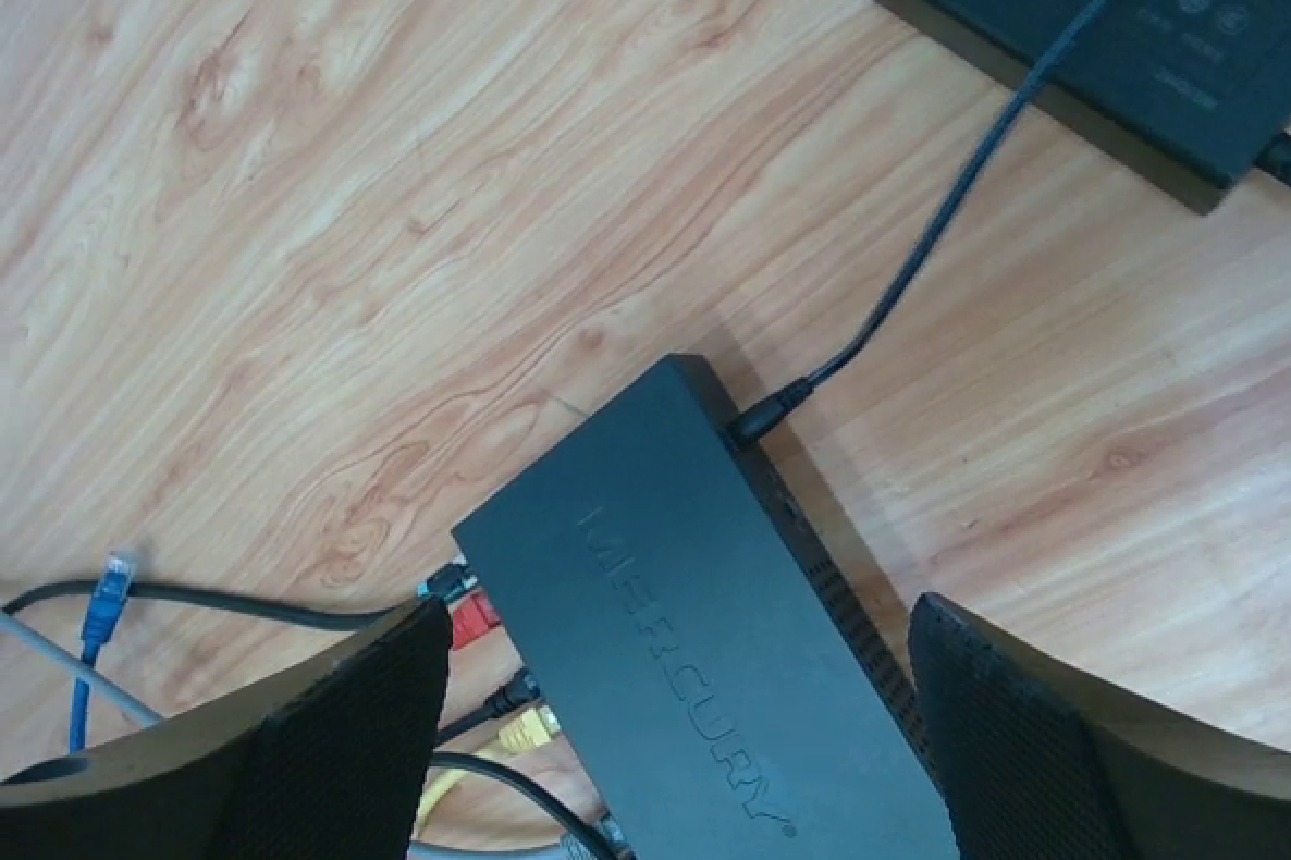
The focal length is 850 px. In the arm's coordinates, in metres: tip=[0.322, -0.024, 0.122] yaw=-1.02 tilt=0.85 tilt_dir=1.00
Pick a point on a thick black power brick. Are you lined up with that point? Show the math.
Thick black power brick: at (1133, 70)
Going straight down, the gripper lands at: (847, 529)
Offset right in the image ≈ 0.067 m
Offset up in the image ≈ 0.104 m
Image right, in the arm's axes = (cos(yaw), sin(yaw)) = (cos(-1.02), sin(-1.02)) = (0.523, -0.852)
Image up, in the arm's axes = (-sin(yaw), cos(yaw)) = (0.852, 0.523)
Move = offset right × image right + offset up × image up = 0.067 × (0.523, -0.852) + 0.104 × (0.852, 0.523) = (0.124, -0.003) m
New position = tip + move = (0.322, -0.024) + (0.124, -0.003) = (0.446, -0.027) m
Length of the move = √(0.124² + (-0.003)²) = 0.124 m
Lined up (within 0.02 m)? 0.124 ≥ 0.02, so no
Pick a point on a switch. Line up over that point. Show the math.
Switch: at (719, 678)
Going straight down, the gripper lands at: (847, 529)
Offset right in the image ≈ -0.030 m
Offset up in the image ≈ -0.041 m
Image right, in the arm's axes = (cos(yaw), sin(yaw)) = (cos(-1.02), sin(-1.02)) = (0.523, -0.852)
Image up, in the arm's axes = (-sin(yaw), cos(yaw)) = (0.852, 0.523)
Move = offset right × image right + offset up × image up = -0.030 × (0.523, -0.852) + (-0.041) × (0.852, 0.523) = (-0.051, 0.004) m
New position = tip + move = (0.322, -0.024) + (-0.051, 0.004) = (0.271, -0.020) m
Length of the move = √((-0.051)² + 0.004²) = 0.051 m
Lined up before the move (within 0.02 m)? 0.051 ≥ 0.02, so no
